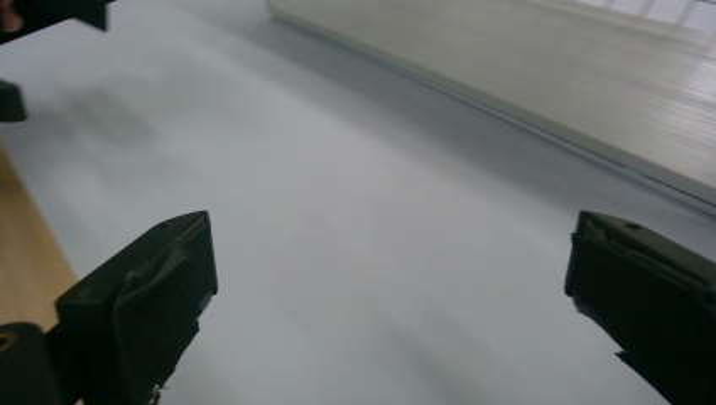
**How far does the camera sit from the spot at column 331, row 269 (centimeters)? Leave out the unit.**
19.0

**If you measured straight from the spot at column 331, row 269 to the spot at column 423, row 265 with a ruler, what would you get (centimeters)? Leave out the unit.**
4.7

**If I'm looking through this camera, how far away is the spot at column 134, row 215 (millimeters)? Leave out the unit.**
224

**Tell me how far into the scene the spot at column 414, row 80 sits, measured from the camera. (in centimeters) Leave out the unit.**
28.0

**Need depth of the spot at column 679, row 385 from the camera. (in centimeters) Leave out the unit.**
6.5

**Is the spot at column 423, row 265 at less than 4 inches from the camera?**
No

